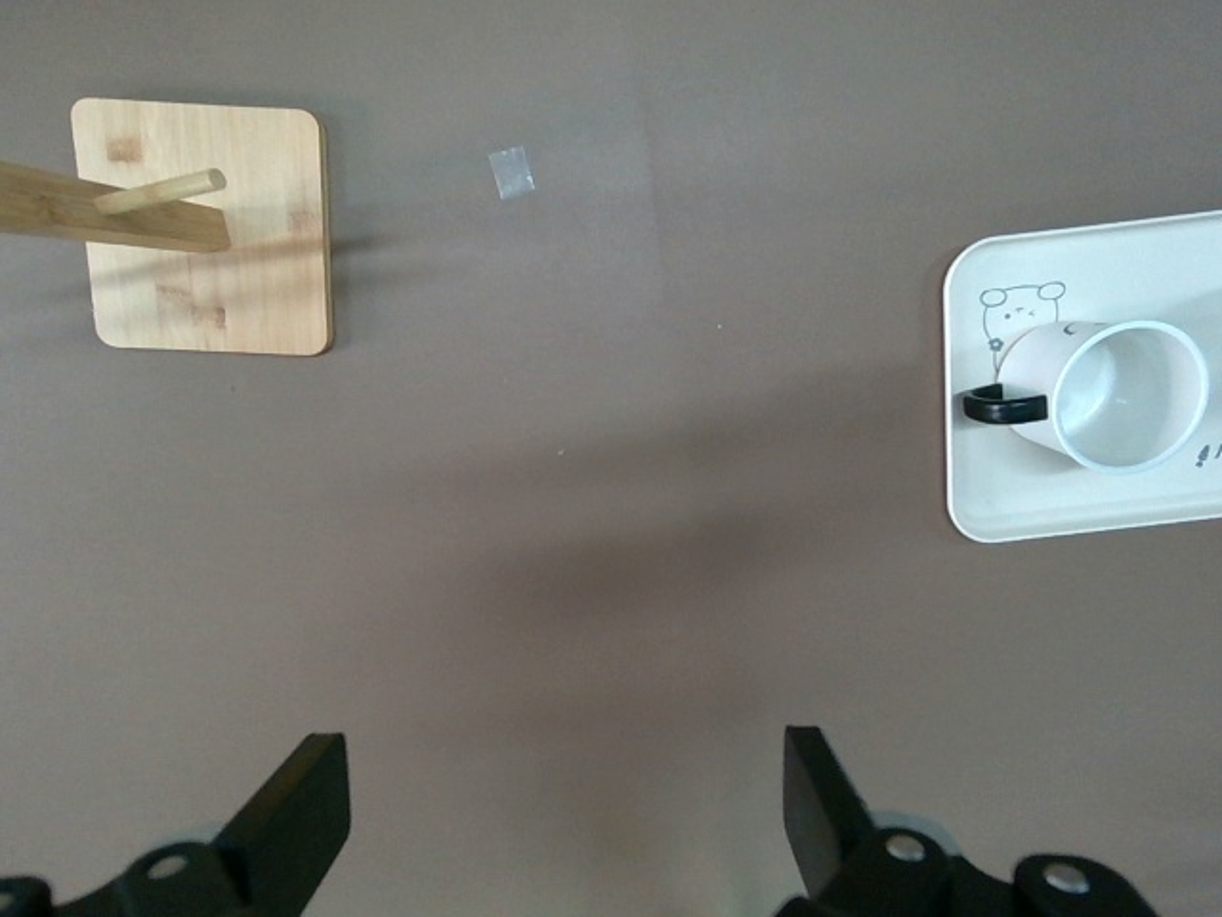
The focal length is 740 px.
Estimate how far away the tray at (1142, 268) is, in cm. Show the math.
Physical span ≈ 22.0 cm
Edge pixels: (1081, 228), (1087, 532)
Apparent span = √((1087 - 1081)² + (532 - 228)²) = 304 px
Distance = focal length × physical span / apparent span = 740 × 22.0 / 304 = 53.6 cm
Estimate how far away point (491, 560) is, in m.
0.557
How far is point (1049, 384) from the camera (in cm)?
45.6
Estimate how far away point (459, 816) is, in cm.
60.5
